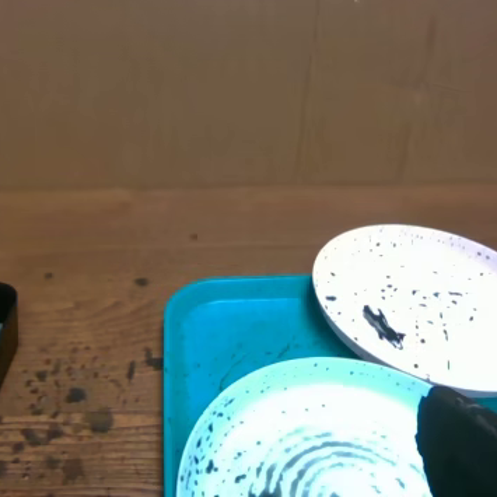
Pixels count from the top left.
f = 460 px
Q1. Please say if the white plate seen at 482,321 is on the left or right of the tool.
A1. right

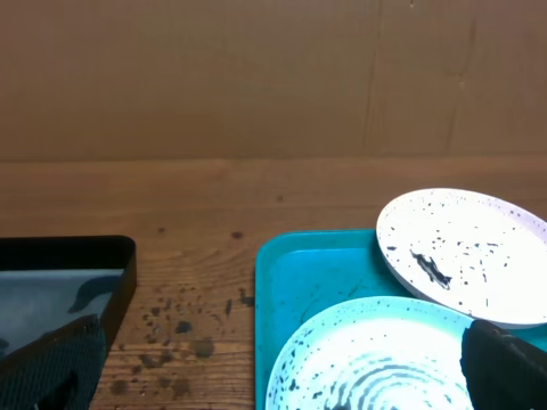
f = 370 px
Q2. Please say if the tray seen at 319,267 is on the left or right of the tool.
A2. right

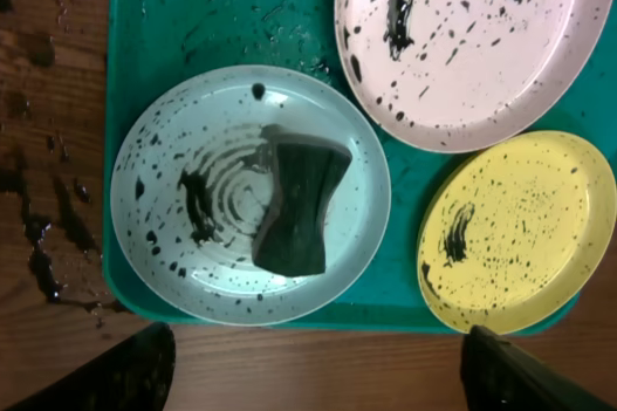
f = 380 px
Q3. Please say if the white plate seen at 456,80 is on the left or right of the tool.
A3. right

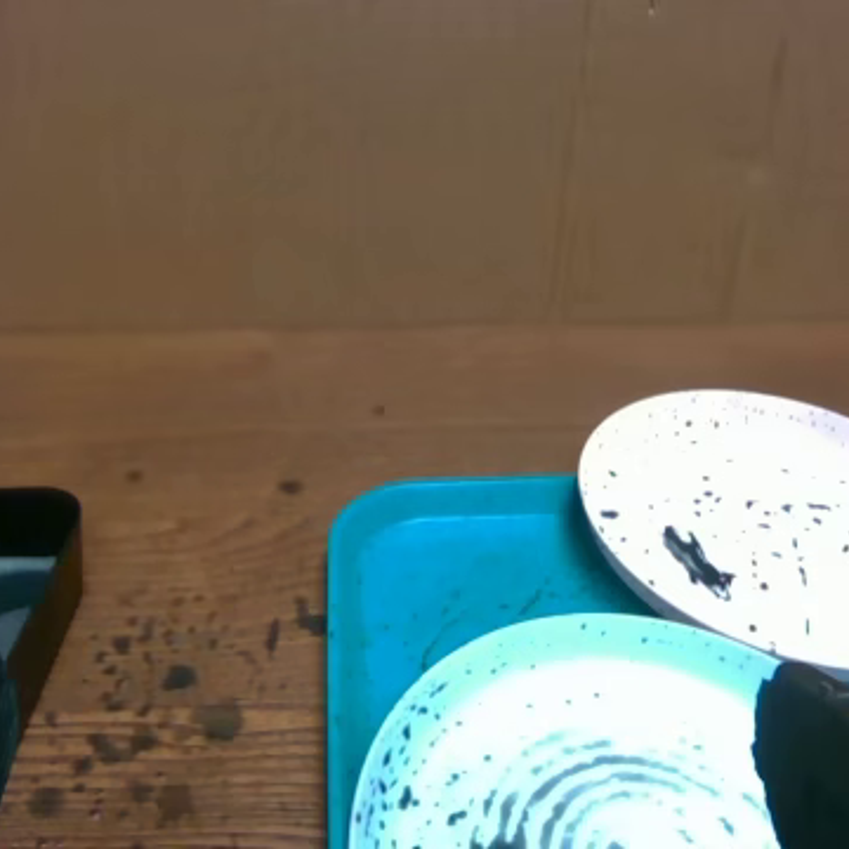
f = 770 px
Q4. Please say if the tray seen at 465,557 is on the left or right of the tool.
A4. right

